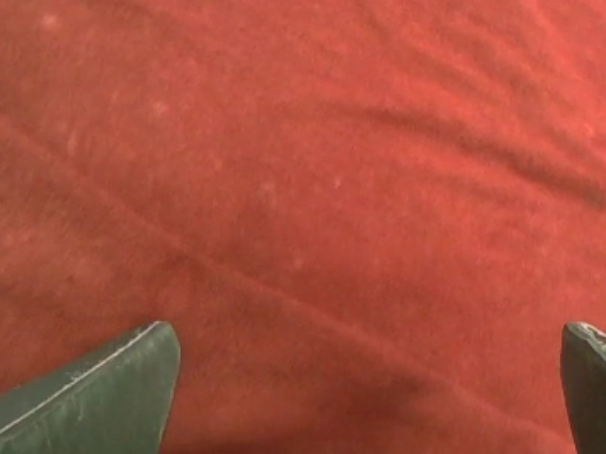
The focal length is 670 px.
depth to the surface at (506, 425) (mm): 183
distant one of the surface at (80, 424), the surface at (458, 363): surface at (458, 363)
the surface at (65, 19) depth from viewpoint (mm): 164
the surface at (492, 109) z distance from camera (mm): 214
